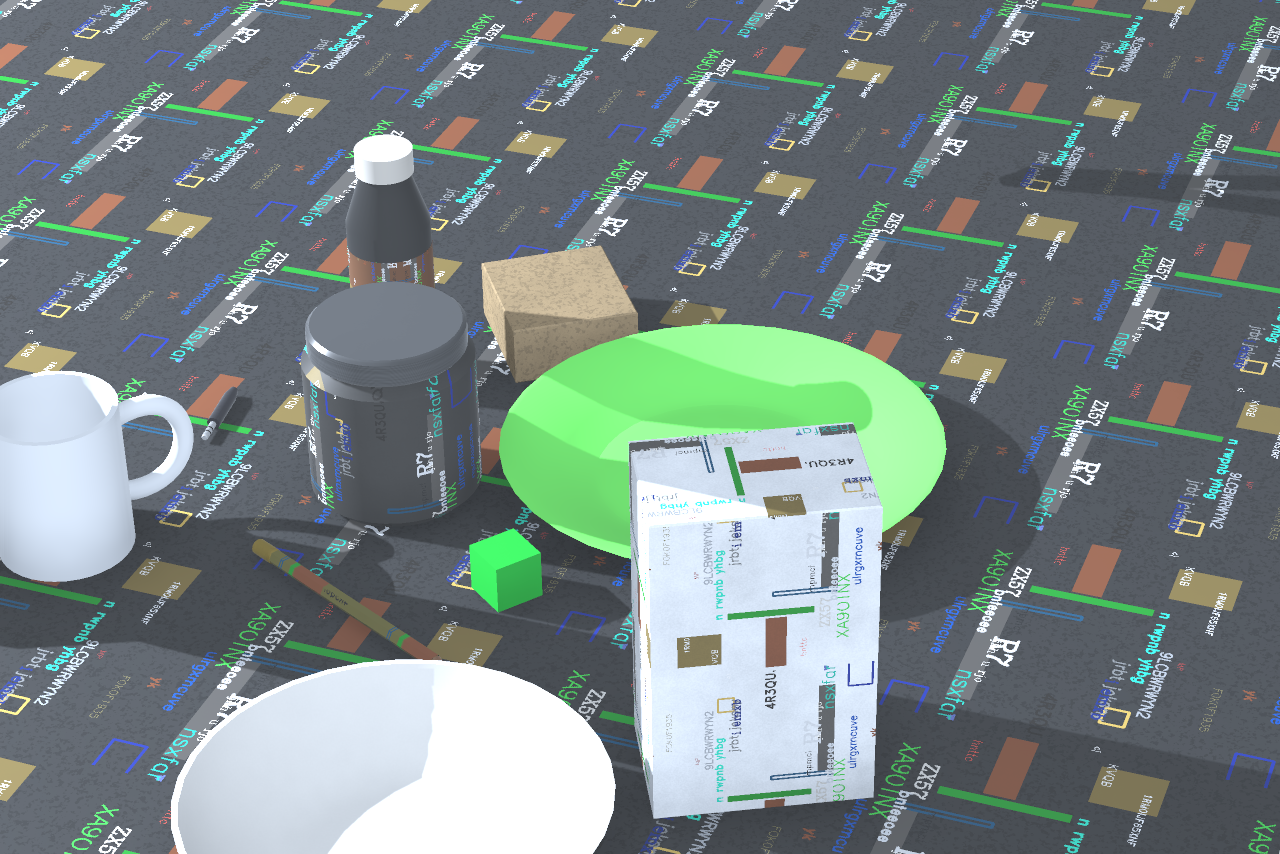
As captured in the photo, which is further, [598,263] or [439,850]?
[598,263]

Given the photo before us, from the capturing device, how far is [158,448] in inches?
62.25

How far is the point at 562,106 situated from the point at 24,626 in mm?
584

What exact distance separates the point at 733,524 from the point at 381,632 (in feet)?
0.827

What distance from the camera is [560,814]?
4.296ft

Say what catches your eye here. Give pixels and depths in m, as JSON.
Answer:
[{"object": "cube", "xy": [506, 570], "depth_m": 1.448}, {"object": "plug", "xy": [220, 411], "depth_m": 1.598}]

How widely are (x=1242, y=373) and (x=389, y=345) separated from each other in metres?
0.463

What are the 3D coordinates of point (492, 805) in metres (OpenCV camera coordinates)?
(-0.064, 0.164, 1.332)

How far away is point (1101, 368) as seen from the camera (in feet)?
5.353

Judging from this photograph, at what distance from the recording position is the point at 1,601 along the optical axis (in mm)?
1471

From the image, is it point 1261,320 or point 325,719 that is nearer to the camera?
point 325,719

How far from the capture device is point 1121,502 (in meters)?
1.526

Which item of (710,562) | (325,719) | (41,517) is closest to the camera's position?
(710,562)

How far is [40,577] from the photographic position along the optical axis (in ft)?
4.868

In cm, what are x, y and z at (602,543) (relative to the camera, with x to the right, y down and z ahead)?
(-1.8, 5.5, 146.5)

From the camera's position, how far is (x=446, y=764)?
135.0 cm

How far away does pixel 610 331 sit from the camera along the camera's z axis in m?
1.627

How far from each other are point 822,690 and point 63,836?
1.092 feet
